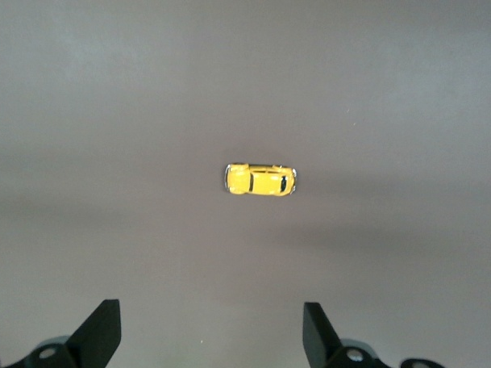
Relative to my fingers, the yellow beetle car at pixel (259, 179) is on my right.
In the gripper's forward direction, the gap from the tips to the yellow beetle car at pixel (259, 179) measures 12.5 in.
In the wrist camera frame, the gripper points at the yellow beetle car at pixel (259, 179) by going up.
